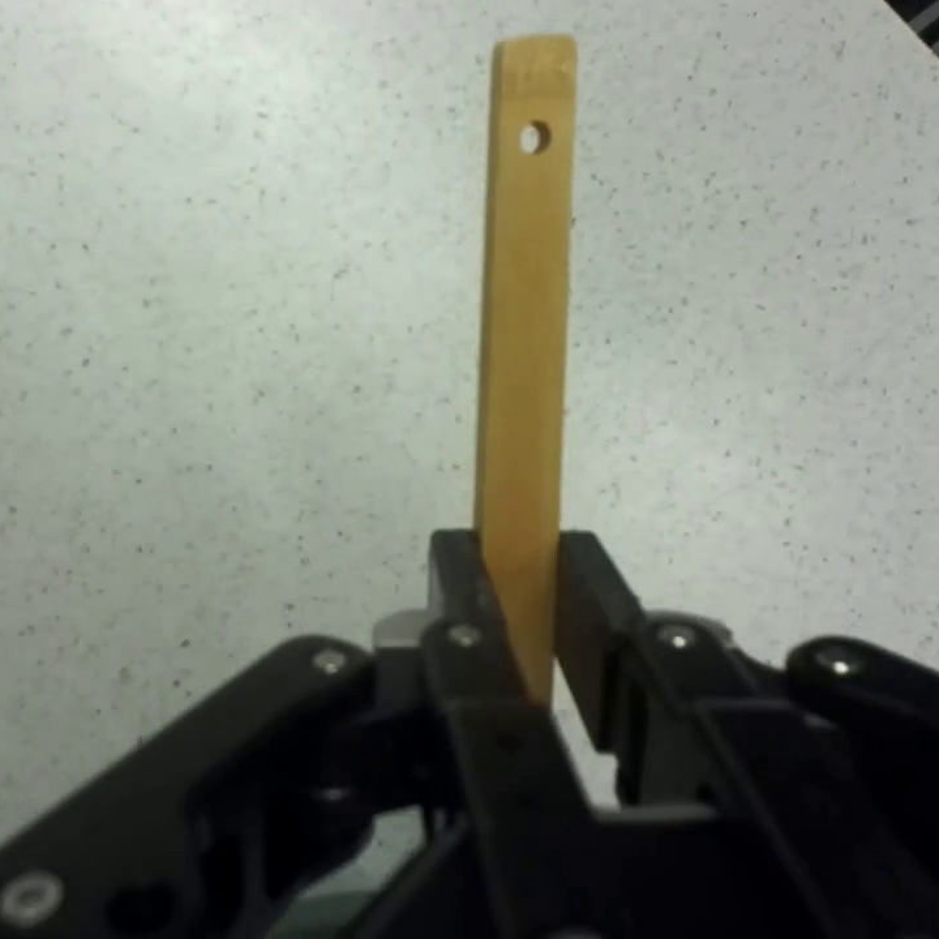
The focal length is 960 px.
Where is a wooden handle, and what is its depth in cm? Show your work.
Location: (530, 151)
Edges: (480, 366), (563, 369)
Span in the image = √((563 − 480)² + (369 − 366)²) = 83 px
Actual span ≈ 1.4 cm
Distance = focal length × actual span / span in the image = 960 × 1.4 / 83 = 16.2 cm
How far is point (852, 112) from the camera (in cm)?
29.0
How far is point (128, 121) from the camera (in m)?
0.270
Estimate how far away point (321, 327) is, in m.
0.273
